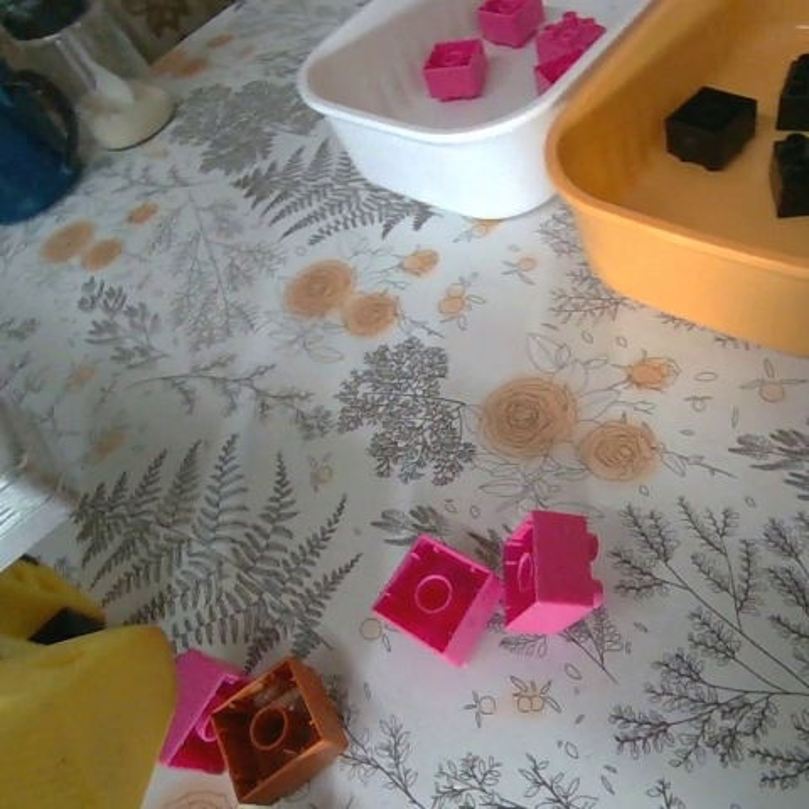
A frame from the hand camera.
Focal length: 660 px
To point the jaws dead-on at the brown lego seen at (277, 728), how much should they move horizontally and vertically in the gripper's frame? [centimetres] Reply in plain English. To line the gripper up with the brown lego seen at (277, 728) in its own frame, it should move 7.1 cm left and 11.7 cm down.
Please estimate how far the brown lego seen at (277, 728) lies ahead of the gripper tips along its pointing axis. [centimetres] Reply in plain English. The gripper's remaining advance to be level with the brown lego seen at (277, 728) is 8.1 cm.
